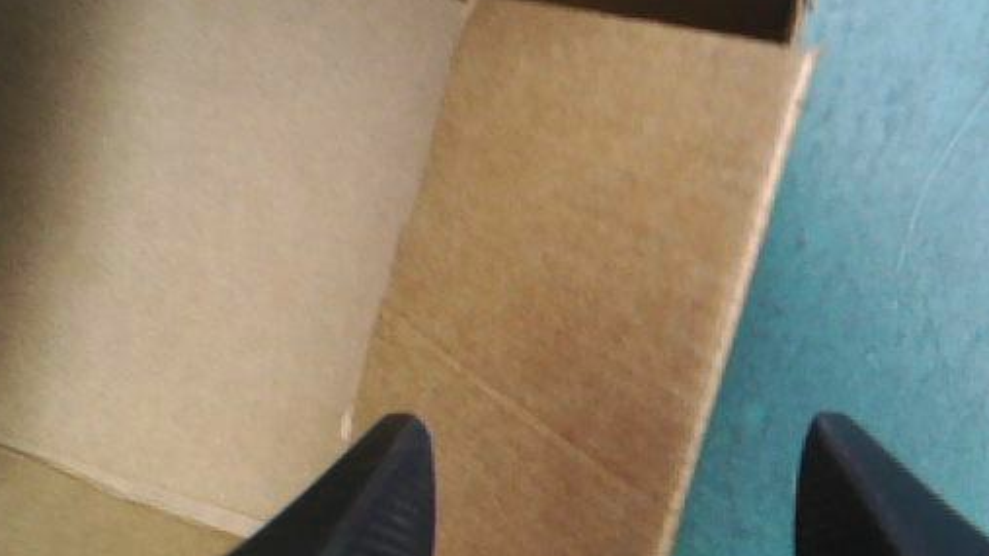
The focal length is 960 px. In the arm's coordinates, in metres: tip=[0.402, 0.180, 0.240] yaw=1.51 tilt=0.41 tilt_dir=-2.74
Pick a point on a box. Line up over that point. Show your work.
Box: pixel (363, 127)
Going straight down, the gripper lands at: (657, 411)
Gap right in the image ≈ -0.102 m
Gap up in the image ≈ 0.062 m
Image right, in the arm's axes = (cos(yaw), sin(yaw)) = (cos(1.51), sin(1.51)) = (0.061, 0.998)
Image up, in the arm's axes = (-sin(yaw), cos(yaw)) = (-0.998, 0.061)
Move = gap right · image right + gap up · image up = -0.102 · (0.061, 0.998) + 0.062 · (-0.998, 0.061) = (-0.068, -0.098) m
New position = tip + move = (0.402, 0.180) + (-0.068, -0.098) = (0.334, 0.082) m
Distance to move = √((-0.068)² + (-0.098)²) = 0.119 m
Lined up before the move (within 0.02 m)? 0.119 ≥ 0.02, so no
